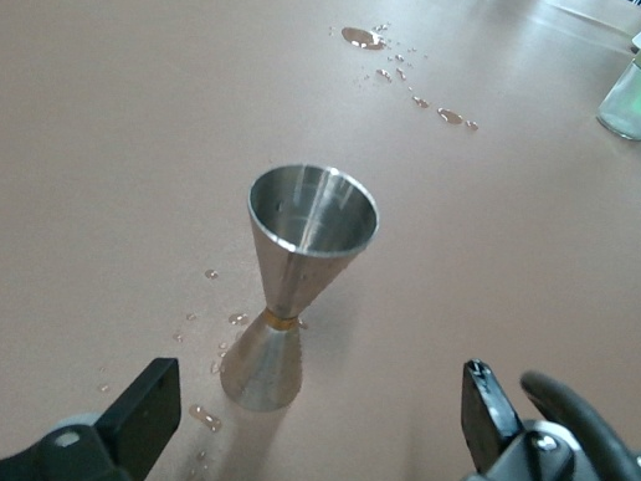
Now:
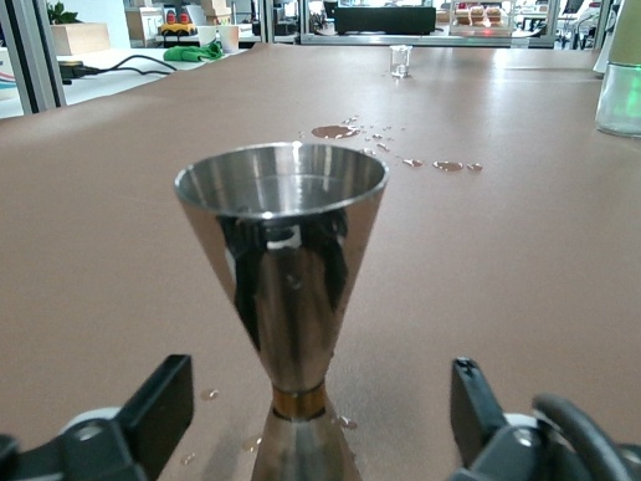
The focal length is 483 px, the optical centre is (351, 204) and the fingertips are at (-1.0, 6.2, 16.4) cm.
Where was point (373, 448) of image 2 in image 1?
[314, 345]
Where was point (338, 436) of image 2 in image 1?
[296, 342]
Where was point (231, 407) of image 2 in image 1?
[227, 286]
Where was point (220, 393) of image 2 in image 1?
[219, 274]
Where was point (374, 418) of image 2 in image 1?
[320, 325]
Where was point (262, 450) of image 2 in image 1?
[246, 334]
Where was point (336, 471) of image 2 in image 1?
[289, 360]
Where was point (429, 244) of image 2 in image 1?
[405, 194]
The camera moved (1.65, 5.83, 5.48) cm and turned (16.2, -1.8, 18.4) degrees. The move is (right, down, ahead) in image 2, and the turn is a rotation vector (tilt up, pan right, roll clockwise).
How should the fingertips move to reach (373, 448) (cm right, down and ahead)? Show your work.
Same point in image 1: (314, 345)
Lens distortion: small
Corrected for the turn = (314, 345) rotated by (-16.2, 1.8, -18.4) degrees = (402, 512)
Shift in y = 512 - 448 = 64 px
Pixels from centre = 512 - 204 = 308 px
Depth = (focal length * move down - pixels from centre * move ahead) / shift = (483 * 5.83 - 308 * 5.48) / 64 = (2815.89 - 1687.84) / 64 = 1128.05 / 64 = 17.6 cm
Right of the camera = (x - centre x) * depth / focal length = (373 - 351) * 17.6 / 483 = 0.8 cm
Down from the camera = (y - centre y) * depth / focal length = (448 - 204) * 17.6 / 483 = 8.9 cm
From the fingertips = (right, down, depth) - fingertips = (0.8, 8.9, 17.6) - (-1.0, 6.2, 16.4) = (1.8, 2.7, 1.2) cm
Is that point where the fingertips would close? no
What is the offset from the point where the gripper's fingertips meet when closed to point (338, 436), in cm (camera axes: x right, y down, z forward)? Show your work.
Same point in image 1: (296, 342)
Lens distortion: small
Corrected for the turn = (296, 342) rotated by (-16.2, 1.8, -18.4) degrees = (381, 515)
Shift in y = 515 - 436 = 79 px
Pixels from centre = 515 - 204 = 311 px
Depth = (focal length * move down - pixels from centre * move ahead) / shift = (483 * 5.83 - 311 * 5.48) / 79 = (2815.89 - 1704.28) / 79 = 1111.61 / 79 = 14.1 cm
Right of the camera = (x - centre x) * depth / focal length = (338 - 351) * 14.1 / 483 = -0.4 cm
Down from the camera = (y - centre y) * depth / focal length = (436 - 204) * 14.1 / 483 = 6.8 cm
From the fingertips = (right, down, depth) - fingertips = (-0.4, 6.8, 14.1) - (-1.0, 6.2, 16.4) = (0.6, 0.6, -2.3) cm
Is that point where the fingertips would close? yes
